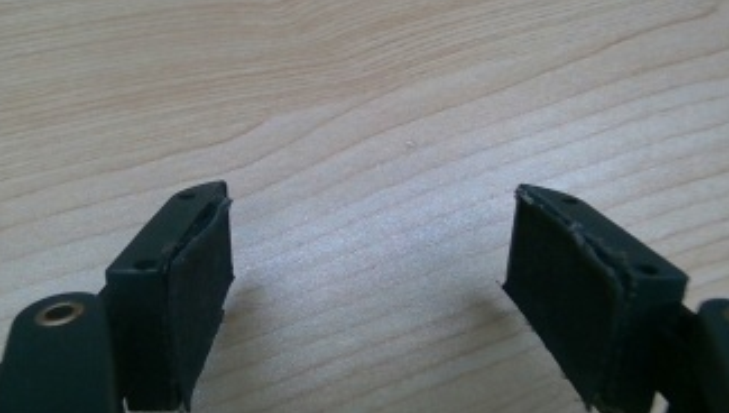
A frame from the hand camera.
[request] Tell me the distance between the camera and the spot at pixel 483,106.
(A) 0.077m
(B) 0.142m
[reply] (B) 0.142m
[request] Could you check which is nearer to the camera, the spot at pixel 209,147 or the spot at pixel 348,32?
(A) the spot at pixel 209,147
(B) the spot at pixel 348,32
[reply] (A) the spot at pixel 209,147
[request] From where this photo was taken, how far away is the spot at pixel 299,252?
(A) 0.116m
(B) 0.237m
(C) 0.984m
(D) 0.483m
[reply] (A) 0.116m
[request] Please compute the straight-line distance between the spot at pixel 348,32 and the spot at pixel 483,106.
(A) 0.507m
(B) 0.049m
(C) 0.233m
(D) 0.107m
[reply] (B) 0.049m
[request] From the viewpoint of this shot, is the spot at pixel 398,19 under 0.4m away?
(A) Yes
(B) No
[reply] (A) Yes
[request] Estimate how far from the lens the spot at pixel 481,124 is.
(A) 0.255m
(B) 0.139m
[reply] (B) 0.139m
